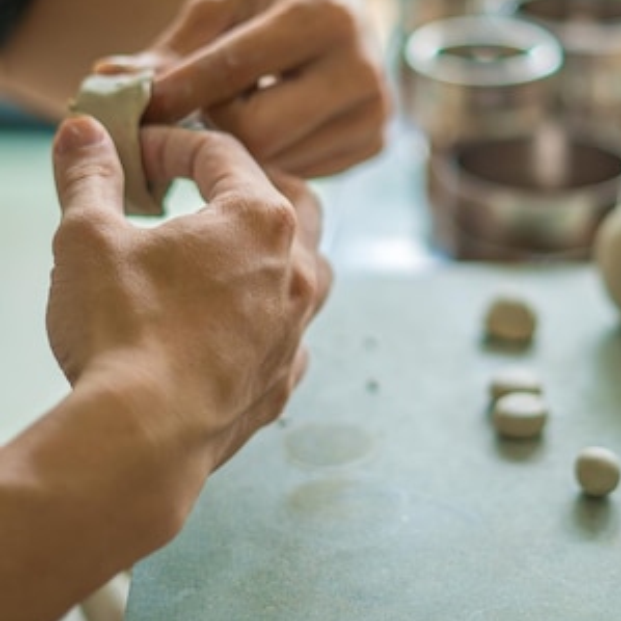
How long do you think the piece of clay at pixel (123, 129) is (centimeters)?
5.3
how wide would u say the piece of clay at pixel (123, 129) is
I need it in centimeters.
2.4
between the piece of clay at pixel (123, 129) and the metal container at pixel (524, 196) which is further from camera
metal container
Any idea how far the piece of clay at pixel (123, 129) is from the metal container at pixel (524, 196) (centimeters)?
22.4
